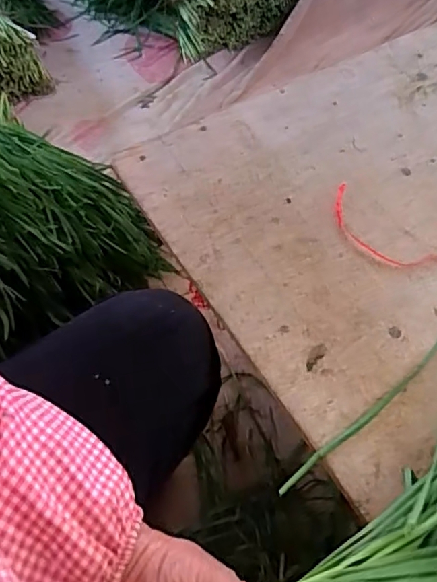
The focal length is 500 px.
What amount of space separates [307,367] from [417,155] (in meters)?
0.286

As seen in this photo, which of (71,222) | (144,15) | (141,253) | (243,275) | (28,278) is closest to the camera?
(243,275)

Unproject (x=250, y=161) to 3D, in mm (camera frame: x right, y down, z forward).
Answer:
(35, -142, 525)

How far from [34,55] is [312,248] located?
860mm

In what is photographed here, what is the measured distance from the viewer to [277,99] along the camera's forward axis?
0.568 meters

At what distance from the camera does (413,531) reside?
32.2 cm

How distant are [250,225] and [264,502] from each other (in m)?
0.416

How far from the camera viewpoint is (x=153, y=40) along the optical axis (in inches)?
47.06

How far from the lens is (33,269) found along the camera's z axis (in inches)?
26.66

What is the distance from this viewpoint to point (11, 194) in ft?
2.203

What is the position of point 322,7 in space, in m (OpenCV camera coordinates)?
(0.258, -0.707, 1.130)

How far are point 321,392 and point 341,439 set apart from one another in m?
0.038

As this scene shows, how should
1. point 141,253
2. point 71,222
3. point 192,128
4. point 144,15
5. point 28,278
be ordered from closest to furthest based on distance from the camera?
1. point 192,128
2. point 28,278
3. point 71,222
4. point 141,253
5. point 144,15

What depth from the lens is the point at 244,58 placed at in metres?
1.154

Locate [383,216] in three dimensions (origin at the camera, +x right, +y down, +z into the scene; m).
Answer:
(0.171, -0.078, 0.495)

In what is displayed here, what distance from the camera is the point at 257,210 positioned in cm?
49.4

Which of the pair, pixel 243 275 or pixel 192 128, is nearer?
pixel 243 275

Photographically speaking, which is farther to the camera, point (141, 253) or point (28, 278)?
point (141, 253)

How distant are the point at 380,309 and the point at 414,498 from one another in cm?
16.2

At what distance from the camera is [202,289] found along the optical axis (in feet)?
1.504

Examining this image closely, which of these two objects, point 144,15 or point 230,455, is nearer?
point 230,455

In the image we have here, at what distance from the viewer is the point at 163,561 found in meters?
0.328

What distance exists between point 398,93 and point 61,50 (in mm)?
917
